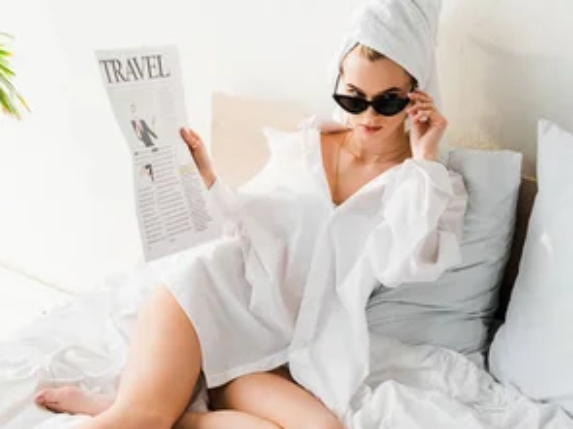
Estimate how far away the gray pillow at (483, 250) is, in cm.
207.8
